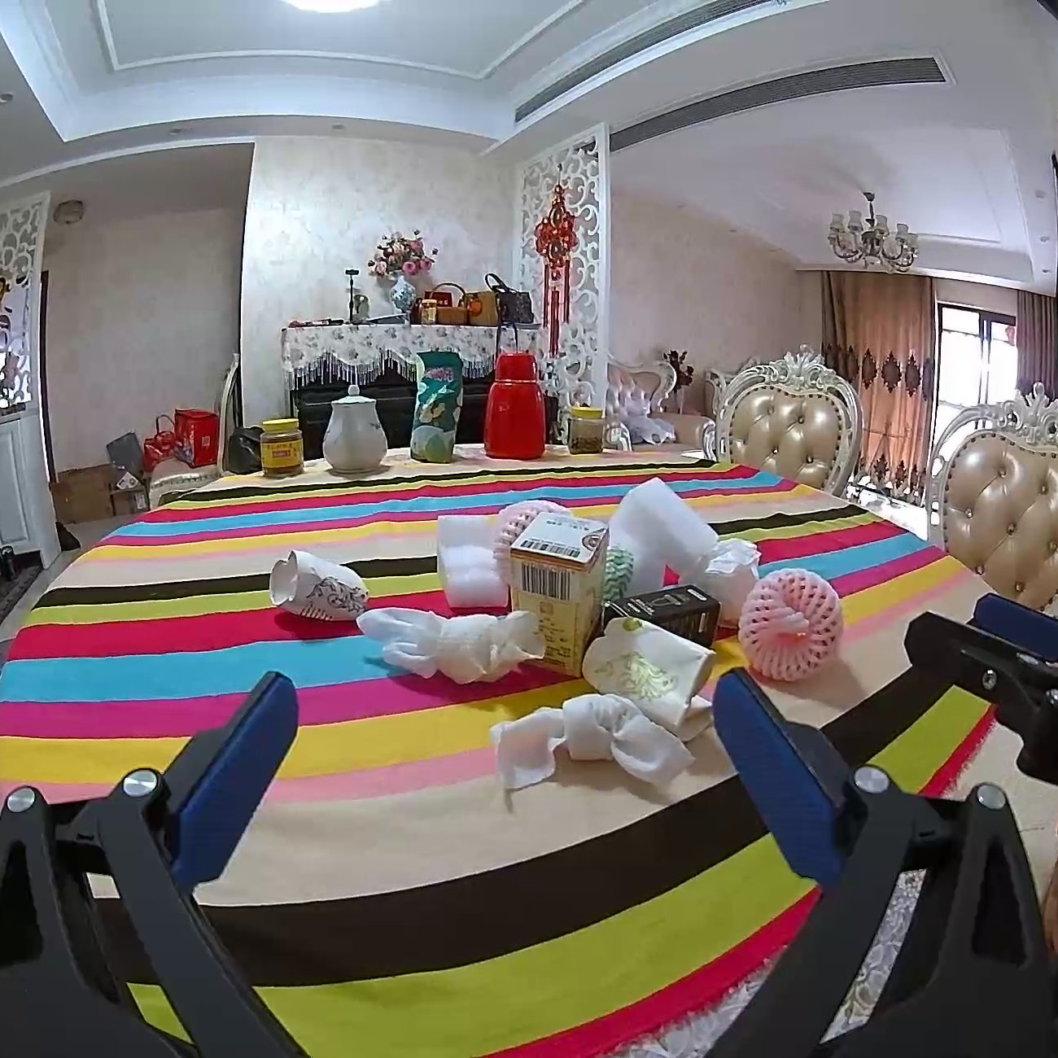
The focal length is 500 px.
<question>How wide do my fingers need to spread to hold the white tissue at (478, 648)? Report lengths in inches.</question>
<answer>Something like 1.5 inches.</answer>
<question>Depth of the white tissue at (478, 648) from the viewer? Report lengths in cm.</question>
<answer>The white tissue at (478, 648) sits about 31.2 centimetres away.</answer>
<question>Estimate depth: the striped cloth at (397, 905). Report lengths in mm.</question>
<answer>Roughly 165 millimetres from the viewpoint.</answer>
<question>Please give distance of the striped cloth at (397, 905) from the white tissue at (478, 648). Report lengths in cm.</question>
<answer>Around 17.1 centimetres, point to point.</answer>
